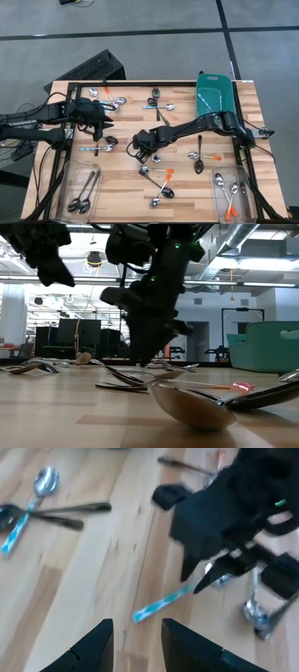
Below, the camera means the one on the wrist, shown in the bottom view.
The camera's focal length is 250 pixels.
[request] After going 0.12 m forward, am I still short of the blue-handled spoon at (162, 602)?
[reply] Yes.
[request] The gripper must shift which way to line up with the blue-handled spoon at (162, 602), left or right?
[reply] right
